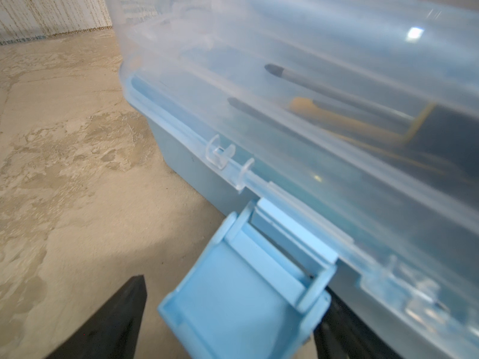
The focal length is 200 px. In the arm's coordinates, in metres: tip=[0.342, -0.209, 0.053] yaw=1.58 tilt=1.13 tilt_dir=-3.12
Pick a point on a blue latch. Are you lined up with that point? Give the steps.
Blue latch: pixel (244, 298)
Where the gripper would land if it went straight down: (223, 289)
Error right in the image ≈ 0.008 m
Error up in the image ≈ -0.006 m
Image right, in the arm's axes = (cos(yaw), sin(yaw)) = (cos(1.58), sin(1.58)) = (-0.009, 1.000)
Image up, in the arm's axes = (-sin(yaw), cos(yaw)) = (-1.000, -0.009)
Move = error right × image right + error up × image up = 0.008 × (-0.009, 1.000) + (-0.006) × (-1.000, -0.009) = (0.006, 0.008) m
New position = tip + move = (0.342, -0.209) + (0.006, 0.008) = (0.348, -0.201) m
Distance to move = √(0.006² + 0.008²) = 0.010 m
Lined up (within 0.02 m)? 0.010 < 0.02, so yes
